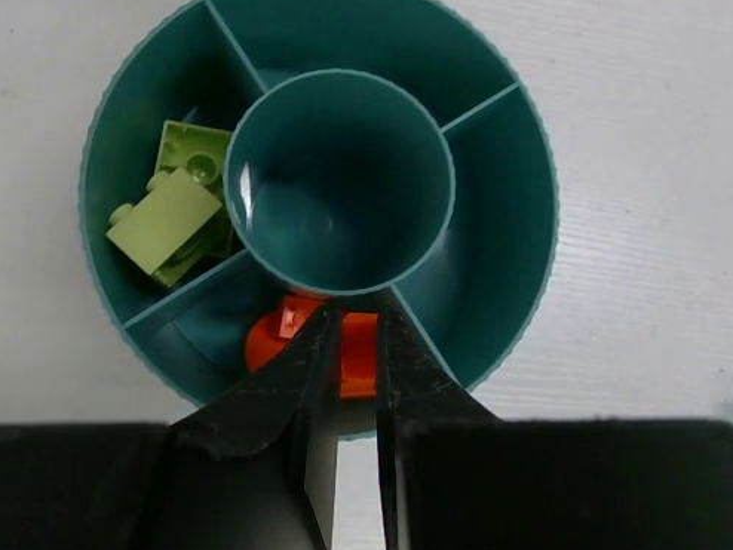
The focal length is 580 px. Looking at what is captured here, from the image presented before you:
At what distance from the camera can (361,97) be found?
0.166m

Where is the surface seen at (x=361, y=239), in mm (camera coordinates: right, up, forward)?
(-2, 14, 232)

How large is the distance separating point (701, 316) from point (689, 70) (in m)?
0.133

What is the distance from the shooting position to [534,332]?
28.4cm

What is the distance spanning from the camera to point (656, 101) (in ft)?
0.989

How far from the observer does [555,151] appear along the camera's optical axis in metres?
0.291

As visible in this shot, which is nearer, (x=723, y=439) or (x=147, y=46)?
(x=723, y=439)

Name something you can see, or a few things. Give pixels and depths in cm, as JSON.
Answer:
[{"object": "round teal dish", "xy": [347, 18], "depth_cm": 19.8}]

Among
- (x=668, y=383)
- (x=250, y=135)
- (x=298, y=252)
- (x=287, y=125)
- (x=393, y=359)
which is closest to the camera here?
(x=393, y=359)

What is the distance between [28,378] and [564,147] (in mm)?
270

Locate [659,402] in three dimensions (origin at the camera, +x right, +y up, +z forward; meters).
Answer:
(0.149, -0.065, 0.292)

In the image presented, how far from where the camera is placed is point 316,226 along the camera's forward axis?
0.239m

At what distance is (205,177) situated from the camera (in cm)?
20.0

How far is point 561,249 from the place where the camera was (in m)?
0.288

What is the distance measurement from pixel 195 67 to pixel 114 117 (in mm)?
38

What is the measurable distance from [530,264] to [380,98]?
80 millimetres

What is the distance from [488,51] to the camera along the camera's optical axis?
0.187 m

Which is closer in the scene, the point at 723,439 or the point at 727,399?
the point at 723,439
